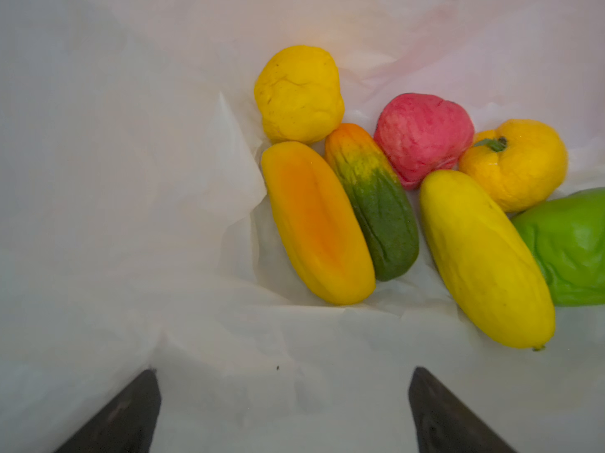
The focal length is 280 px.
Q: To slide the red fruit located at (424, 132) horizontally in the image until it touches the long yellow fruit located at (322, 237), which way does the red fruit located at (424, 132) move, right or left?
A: Left.
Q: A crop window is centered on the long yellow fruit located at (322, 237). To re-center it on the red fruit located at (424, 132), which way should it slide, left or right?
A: Right.
